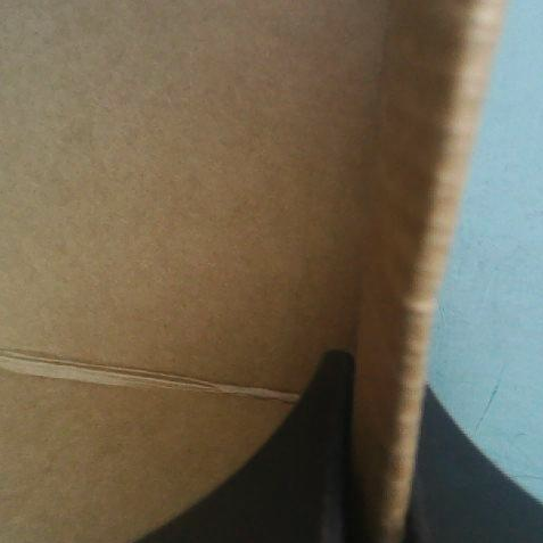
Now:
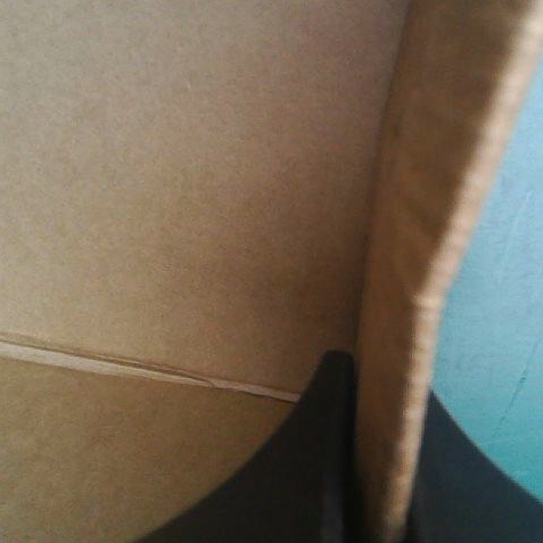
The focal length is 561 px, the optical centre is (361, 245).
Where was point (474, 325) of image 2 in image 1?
[462, 352]
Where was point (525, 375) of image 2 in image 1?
[496, 389]
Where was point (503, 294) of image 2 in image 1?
[481, 333]
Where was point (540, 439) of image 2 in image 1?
[507, 437]
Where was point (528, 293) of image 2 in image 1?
[497, 334]
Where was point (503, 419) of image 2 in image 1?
[482, 420]
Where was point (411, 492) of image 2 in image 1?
on the gripper
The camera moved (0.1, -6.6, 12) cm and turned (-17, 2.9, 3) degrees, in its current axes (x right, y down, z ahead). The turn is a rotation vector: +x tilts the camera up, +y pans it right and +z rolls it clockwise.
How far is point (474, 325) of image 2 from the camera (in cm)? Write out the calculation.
Same point in image 1: (462, 352)
Lens distortion: small
Without the rotation = (462, 352) rotated by (17, -2.9, -3) degrees = (433, 179)
Disparity in y = 179 − 325 = -146 px
Pixels from centre = 179 − 245 = -66 px
Depth = (focal length × move down − pixels from centre × move ahead) ÷ disparity = (561 × (-6.6) − (-66) × 12) ÷ (-146) = (-3702.6 − (-792)) ÷ (-146) = -2910.6 ÷ (-146) = 19.9 cm
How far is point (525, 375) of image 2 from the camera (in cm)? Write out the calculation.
Same point in image 1: (496, 389)
Lens distortion: small
Without the rotation = (496, 389) rotated by (17, -2.9, -3) degrees = (465, 213)
Disparity in y = 213 − 375 = -162 px
Pixels from centre = 213 − 245 = -32 px
Depth = (focal length × move down − pixels from centre × move ahead) ÷ disparity = (561 × (-6.6) − (-32) × 12) ÷ (-162) = (-3702.6 − (-384)) ÷ (-162) = -3318.6 ÷ (-162) = 20.5 cm
